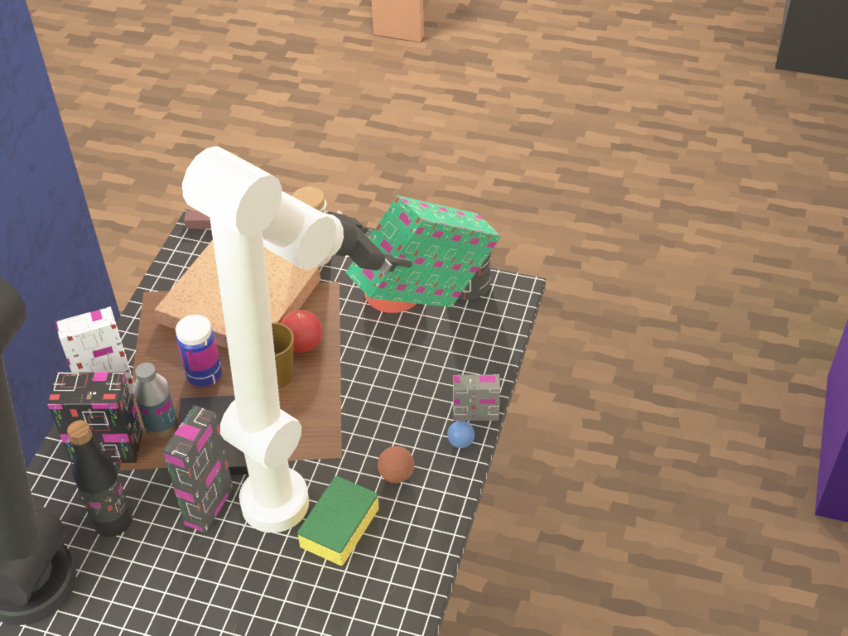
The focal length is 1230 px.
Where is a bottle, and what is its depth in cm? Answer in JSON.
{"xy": [98, 483], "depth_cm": 176.3}
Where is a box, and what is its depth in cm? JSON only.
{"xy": [476, 397], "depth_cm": 195.2}
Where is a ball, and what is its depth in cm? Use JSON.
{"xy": [396, 464], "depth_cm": 187.9}
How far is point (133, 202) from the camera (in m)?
3.298
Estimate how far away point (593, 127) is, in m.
3.471
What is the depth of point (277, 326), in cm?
202.2
